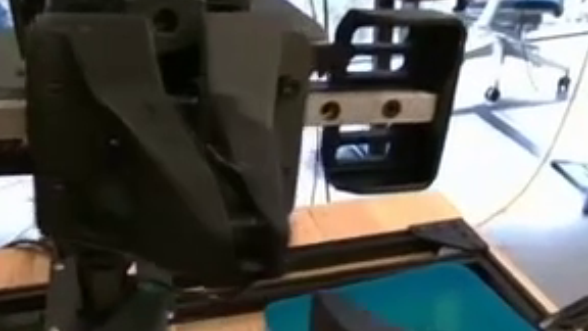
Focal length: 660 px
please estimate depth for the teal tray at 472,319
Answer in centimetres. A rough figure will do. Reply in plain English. Relative to the camera, the teal tray at 472,319 sits at a depth of 59 centimetres.
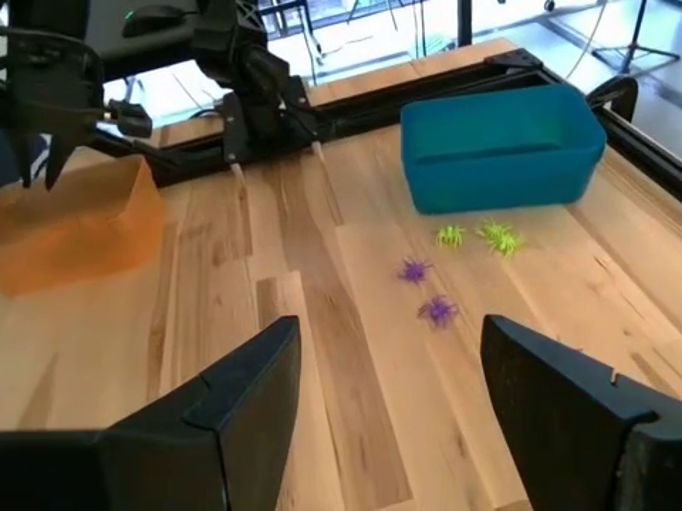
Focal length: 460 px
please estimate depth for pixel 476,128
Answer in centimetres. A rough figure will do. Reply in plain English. Relative to the camera, pixel 476,128 sits at a depth of 52 centimetres.
